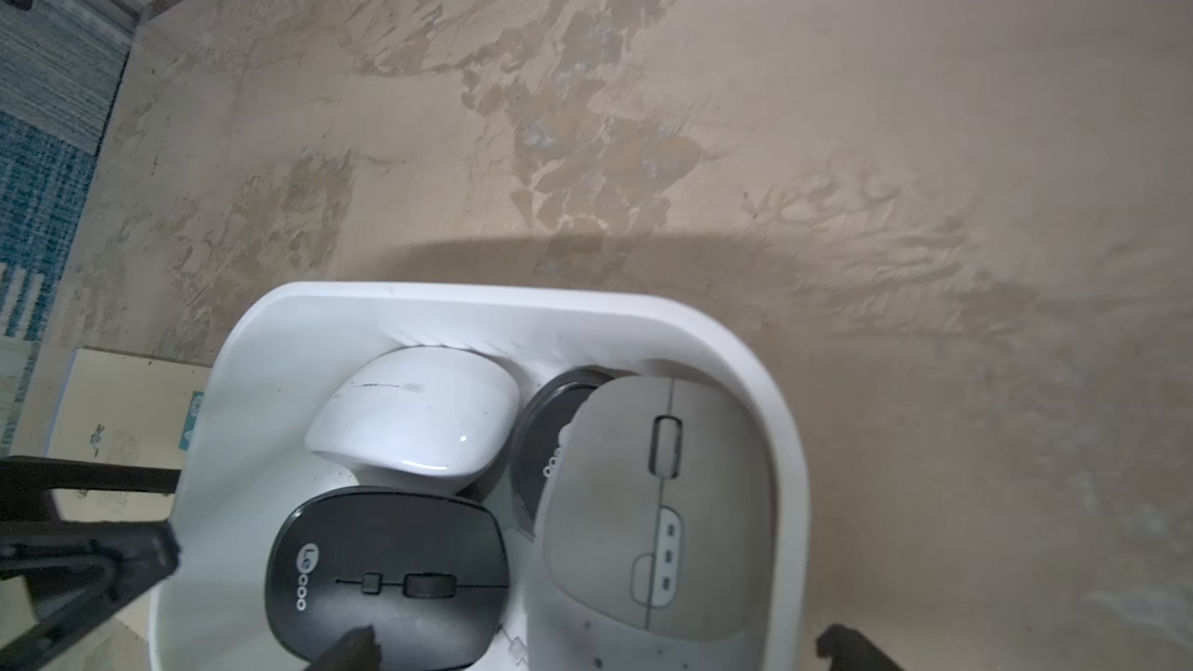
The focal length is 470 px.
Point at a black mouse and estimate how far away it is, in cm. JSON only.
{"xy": [383, 573], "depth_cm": 15.8}
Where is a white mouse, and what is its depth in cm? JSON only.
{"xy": [411, 413], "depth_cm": 18.9}
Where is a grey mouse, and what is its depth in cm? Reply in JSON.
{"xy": [650, 558], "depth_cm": 11.6}
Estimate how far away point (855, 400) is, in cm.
16.3
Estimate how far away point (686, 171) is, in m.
0.21
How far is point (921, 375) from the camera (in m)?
0.16
